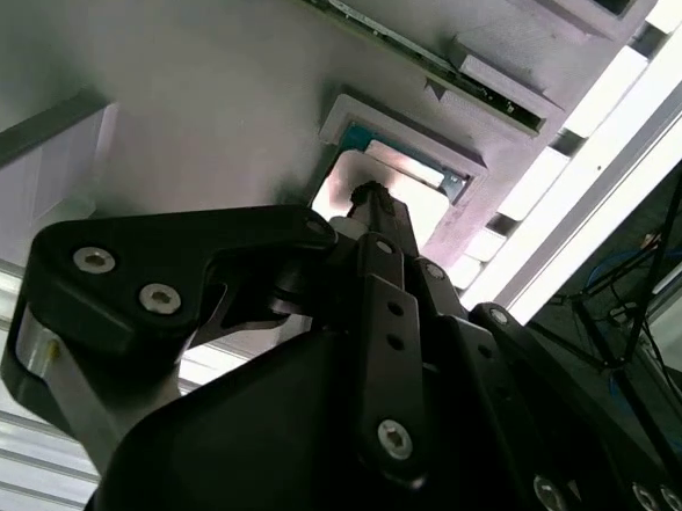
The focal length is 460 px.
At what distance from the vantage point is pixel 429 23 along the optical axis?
141 millimetres

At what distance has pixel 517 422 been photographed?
0.080 meters

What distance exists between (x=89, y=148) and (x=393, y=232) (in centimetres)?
10.9

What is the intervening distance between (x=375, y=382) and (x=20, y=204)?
116 millimetres

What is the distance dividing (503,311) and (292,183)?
90 millimetres

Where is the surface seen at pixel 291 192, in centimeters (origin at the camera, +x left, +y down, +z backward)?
(1.9, -2.4, -17.7)

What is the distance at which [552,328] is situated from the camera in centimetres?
124.1

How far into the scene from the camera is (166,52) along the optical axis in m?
0.150

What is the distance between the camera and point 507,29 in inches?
5.55

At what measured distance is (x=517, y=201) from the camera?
0.181m

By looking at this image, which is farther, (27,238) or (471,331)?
(27,238)

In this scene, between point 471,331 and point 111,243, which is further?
point 471,331

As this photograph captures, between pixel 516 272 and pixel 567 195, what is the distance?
4.1 cm

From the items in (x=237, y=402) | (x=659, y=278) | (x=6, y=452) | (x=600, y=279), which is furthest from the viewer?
(x=600, y=279)

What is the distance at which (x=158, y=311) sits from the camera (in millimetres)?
74

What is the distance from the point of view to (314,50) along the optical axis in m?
0.148

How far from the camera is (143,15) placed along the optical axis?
0.144m

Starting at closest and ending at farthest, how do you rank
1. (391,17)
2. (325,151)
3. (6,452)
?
(391,17) → (325,151) → (6,452)

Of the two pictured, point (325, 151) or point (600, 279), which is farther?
point (600, 279)

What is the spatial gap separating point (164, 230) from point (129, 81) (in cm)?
9.3

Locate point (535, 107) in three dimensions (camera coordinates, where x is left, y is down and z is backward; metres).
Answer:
(-0.057, -0.044, -0.132)

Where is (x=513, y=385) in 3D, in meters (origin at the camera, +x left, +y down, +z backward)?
(-0.034, 0.025, -0.090)

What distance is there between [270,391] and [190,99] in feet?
0.397
